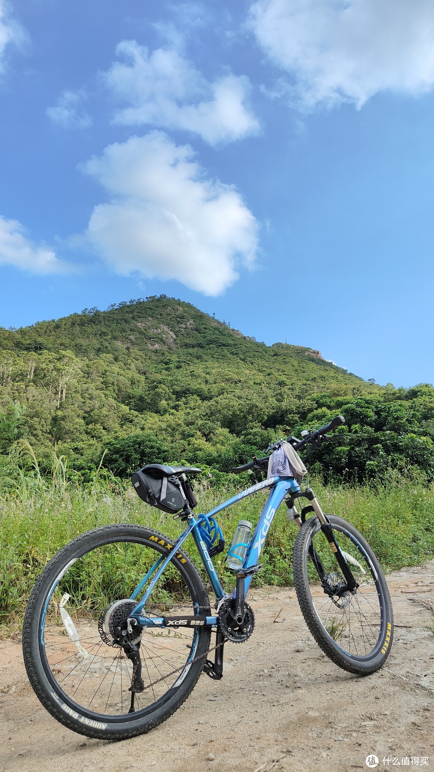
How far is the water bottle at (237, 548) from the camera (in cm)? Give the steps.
Endpoints: (247, 521), (232, 569)
Physical span ≈ 27.3 cm
Span in the image = √((247 - 232)² + (569 - 521)²) = 50 px
Focal length ≈ 430 px
Distance from the camera = focal length · physical span / span in the image = 430 · 27.3 / 50 = 234.8 cm
